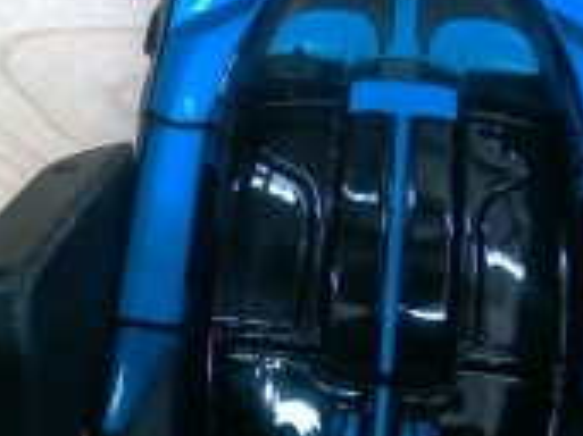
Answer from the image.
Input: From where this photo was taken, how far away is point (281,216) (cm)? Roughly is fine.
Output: 8 centimeters
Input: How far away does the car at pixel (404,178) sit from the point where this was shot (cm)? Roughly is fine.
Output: 8 centimeters
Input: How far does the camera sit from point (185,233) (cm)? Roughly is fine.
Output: 8 centimeters
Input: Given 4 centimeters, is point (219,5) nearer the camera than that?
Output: no
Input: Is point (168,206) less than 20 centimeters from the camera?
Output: yes
